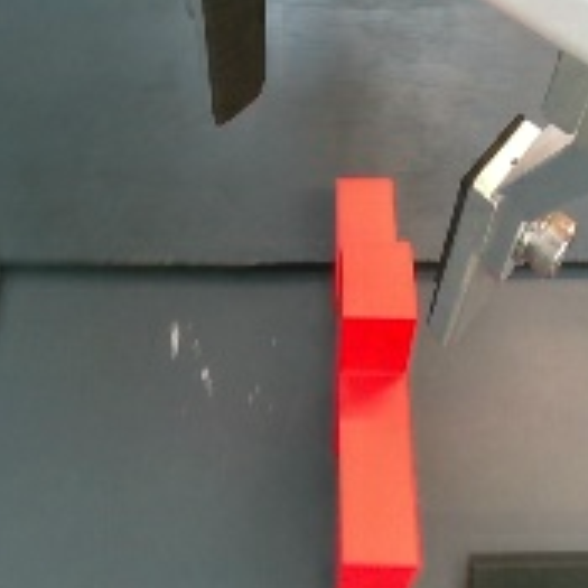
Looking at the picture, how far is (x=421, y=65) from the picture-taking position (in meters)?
0.322

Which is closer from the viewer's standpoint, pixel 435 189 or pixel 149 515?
pixel 149 515

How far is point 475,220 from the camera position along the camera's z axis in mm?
116

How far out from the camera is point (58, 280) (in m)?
0.348

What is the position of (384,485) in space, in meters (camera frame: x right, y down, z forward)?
(0.037, 0.058, 0.213)

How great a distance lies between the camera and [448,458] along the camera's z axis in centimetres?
28.7

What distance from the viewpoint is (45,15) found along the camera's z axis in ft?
1.065

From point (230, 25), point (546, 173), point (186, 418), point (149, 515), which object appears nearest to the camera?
point (546, 173)

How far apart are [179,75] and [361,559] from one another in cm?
23.9

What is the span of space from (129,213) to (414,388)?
0.196 m

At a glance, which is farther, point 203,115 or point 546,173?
point 203,115

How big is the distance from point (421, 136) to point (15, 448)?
276 millimetres

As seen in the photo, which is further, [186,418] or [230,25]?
[186,418]

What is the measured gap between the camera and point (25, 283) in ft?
1.139

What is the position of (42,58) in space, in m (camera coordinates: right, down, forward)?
(-0.157, -0.110, 0.328)

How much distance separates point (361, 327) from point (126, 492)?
0.153m

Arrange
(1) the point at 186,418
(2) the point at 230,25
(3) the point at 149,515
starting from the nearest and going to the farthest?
1. (2) the point at 230,25
2. (3) the point at 149,515
3. (1) the point at 186,418

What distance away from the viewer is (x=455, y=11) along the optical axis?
31.7cm

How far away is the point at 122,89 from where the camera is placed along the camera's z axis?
330mm

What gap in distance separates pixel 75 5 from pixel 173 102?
0.242ft

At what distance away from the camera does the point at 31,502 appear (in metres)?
0.281

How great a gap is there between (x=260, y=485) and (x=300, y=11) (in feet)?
0.692

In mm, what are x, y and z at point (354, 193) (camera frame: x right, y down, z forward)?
(33, -41, 285)
